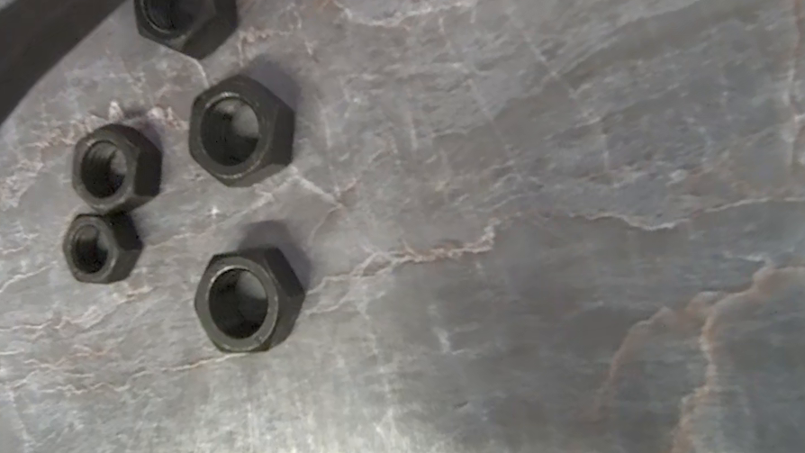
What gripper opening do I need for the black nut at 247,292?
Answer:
approx. 2.7 cm
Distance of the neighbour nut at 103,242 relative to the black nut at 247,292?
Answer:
approx. 4.7 cm
